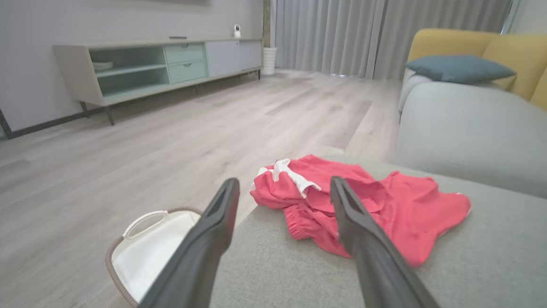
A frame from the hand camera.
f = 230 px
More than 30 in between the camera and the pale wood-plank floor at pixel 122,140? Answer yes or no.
yes
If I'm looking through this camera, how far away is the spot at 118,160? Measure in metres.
about 1.187 m
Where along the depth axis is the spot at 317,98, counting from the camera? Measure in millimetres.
about 2308 mm
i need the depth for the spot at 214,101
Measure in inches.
about 84.5 in
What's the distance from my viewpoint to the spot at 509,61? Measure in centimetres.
about 146.9 cm
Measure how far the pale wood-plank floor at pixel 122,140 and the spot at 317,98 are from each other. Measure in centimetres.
about 168.7 cm
